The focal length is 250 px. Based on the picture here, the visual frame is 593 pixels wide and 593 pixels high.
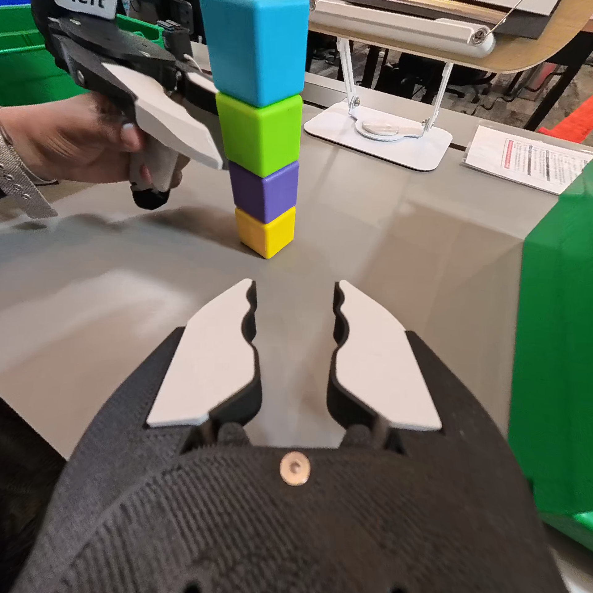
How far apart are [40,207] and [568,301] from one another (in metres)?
0.419

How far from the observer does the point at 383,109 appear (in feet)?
1.622

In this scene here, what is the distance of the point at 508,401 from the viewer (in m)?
0.183

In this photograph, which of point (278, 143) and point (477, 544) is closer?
point (477, 544)

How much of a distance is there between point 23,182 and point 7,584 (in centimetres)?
26.6

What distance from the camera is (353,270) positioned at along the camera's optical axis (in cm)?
24.7

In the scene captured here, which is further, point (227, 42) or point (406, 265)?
point (406, 265)

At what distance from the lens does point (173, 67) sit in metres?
0.194

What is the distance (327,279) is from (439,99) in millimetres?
340

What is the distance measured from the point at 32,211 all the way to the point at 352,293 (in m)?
0.290

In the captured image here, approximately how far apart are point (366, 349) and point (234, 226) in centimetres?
23.0

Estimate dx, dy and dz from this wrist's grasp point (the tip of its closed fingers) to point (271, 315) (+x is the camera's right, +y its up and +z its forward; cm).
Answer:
(-2.1, -2.3, 6.6)

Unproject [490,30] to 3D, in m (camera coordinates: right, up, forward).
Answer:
(0.185, 0.253, 0.236)

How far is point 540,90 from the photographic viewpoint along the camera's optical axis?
2971mm

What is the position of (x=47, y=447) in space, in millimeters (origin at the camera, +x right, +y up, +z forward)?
(-178, -108, 178)

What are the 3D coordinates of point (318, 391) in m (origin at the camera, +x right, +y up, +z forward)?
(0.016, -0.068, 0.179)

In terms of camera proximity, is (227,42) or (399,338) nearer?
(399,338)

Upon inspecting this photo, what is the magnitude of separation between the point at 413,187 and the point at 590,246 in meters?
0.212

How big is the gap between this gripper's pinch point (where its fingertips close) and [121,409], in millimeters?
100

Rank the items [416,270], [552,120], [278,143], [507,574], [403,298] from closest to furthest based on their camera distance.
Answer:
[507,574] < [278,143] < [403,298] < [416,270] < [552,120]

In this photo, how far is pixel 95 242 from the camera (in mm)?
247

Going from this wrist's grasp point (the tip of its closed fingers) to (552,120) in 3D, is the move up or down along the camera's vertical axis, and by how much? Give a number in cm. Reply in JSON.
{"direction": "up", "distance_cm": 175.8}

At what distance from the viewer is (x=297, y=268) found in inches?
9.62

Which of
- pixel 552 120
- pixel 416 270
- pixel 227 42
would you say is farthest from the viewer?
pixel 552 120

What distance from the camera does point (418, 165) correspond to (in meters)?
0.368

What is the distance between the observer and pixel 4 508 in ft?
0.528

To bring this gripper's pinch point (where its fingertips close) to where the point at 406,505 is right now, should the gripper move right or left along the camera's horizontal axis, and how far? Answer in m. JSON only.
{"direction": "right", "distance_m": 0.020}
